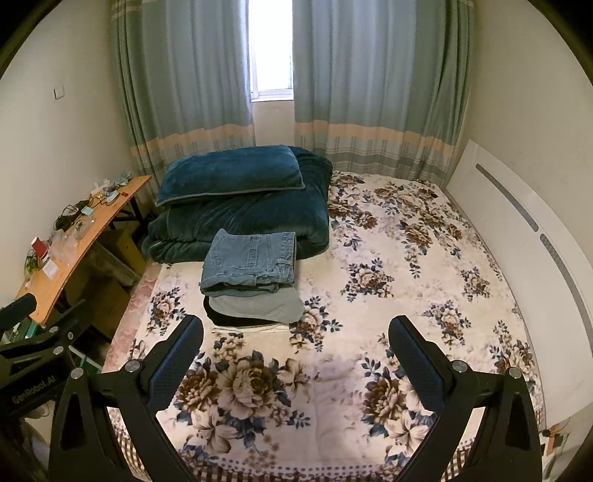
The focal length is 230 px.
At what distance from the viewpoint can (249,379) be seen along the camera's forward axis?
58.7cm

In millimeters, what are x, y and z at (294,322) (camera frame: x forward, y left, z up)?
(735, 42, -240)

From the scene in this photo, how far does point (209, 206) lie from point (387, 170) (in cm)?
138.2

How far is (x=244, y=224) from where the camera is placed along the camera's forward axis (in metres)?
0.892

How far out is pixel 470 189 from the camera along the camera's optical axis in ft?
4.413

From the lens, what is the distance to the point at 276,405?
1.761 feet

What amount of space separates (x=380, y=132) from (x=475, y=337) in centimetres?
146.4

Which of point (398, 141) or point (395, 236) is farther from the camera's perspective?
point (398, 141)

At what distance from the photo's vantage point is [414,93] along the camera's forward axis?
1255 millimetres

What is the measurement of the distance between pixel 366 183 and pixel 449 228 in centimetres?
61.0

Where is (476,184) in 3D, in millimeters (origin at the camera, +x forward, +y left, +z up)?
(1271, -1228, 472)

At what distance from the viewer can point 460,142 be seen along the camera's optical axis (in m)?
1.446

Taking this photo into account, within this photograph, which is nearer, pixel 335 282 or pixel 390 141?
pixel 335 282

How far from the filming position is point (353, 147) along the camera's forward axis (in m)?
1.555

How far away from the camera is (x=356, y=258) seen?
0.956 metres

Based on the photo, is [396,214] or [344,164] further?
[344,164]

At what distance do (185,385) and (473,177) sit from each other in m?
2.013
